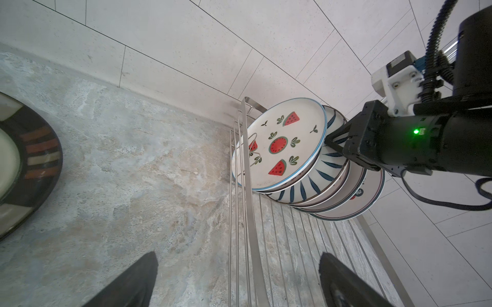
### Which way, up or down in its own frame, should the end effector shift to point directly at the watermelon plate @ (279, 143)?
down

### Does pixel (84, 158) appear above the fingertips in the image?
yes

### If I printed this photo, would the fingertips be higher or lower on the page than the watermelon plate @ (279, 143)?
lower

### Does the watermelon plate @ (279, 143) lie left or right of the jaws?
right

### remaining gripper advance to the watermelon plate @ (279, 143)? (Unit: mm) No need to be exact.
around 245 millimetres

